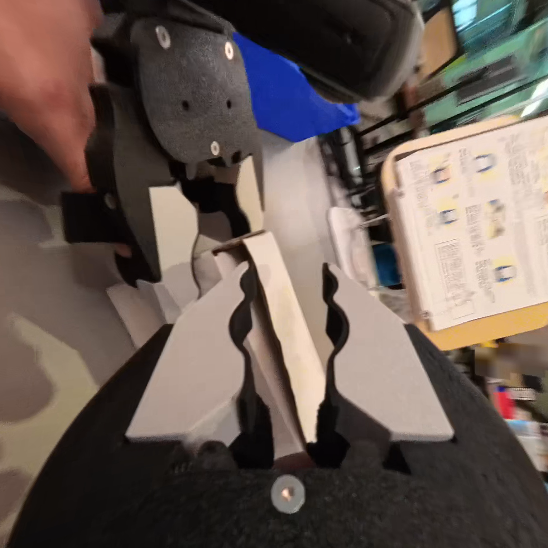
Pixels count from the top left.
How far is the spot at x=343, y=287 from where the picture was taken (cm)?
The camera is 11.1 cm from the spot at x=343, y=287.
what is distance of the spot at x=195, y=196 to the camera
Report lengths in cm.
Roughly 19.0 cm from the viewpoint.
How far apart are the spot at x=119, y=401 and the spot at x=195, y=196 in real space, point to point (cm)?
14.4 cm or so.
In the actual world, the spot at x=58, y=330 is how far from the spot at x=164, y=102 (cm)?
About 14.3 cm.
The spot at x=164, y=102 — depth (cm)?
Looks like 11.5 cm.
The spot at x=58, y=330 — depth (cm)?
Maybe 17.7 cm.
